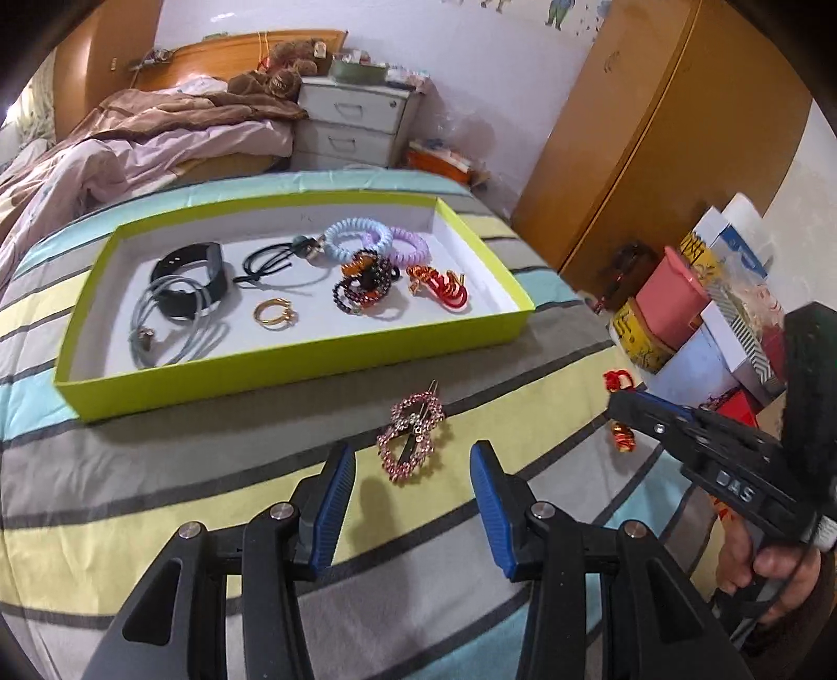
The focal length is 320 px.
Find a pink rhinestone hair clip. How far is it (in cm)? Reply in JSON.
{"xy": [411, 421], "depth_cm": 15.4}
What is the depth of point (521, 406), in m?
0.19
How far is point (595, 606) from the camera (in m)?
0.12
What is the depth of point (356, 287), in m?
0.20
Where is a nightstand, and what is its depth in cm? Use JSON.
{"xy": [355, 123], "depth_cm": 88.3}
